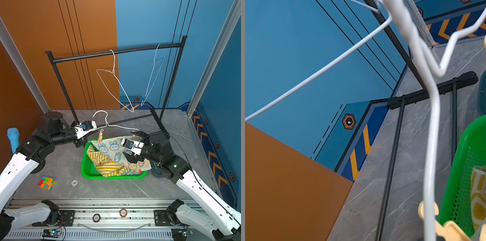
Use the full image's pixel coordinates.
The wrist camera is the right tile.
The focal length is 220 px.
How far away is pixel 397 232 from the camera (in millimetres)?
504

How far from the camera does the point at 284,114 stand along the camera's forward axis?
588 mm

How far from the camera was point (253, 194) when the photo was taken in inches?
21.63

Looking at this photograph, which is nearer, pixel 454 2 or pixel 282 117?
pixel 282 117

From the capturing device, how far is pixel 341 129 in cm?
67.9

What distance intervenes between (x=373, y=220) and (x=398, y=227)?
0.081 m

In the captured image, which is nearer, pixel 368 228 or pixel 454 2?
pixel 368 228

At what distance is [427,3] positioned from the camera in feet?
2.555

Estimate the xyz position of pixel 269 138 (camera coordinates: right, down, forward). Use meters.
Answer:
(-0.196, 0.037, 0.568)

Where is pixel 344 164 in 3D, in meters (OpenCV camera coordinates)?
(-0.052, 0.119, 0.684)

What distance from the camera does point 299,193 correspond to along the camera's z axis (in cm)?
60.6

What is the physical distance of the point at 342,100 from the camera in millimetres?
680

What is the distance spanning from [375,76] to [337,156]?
0.273 meters

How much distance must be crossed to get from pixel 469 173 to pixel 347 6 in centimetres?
56.5

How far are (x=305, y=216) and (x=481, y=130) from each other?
0.474 meters

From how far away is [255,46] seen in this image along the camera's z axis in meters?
0.554

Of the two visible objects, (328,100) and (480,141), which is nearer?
(480,141)
